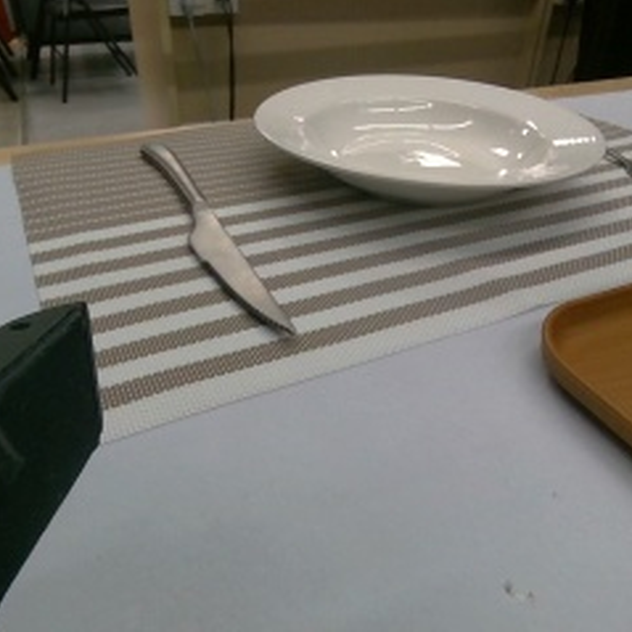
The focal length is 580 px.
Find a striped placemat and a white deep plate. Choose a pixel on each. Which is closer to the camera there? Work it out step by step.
Striped placemat: at (390, 276), depth ≈ 27.4 cm
White deep plate: at (429, 138), depth ≈ 40.6 cm
Compare the depths: 27.4 < 40.6
Closer: striped placemat
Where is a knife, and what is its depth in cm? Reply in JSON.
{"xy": [215, 249], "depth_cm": 28.2}
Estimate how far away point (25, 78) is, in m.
3.274
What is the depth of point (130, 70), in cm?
333.0
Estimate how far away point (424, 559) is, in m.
0.157
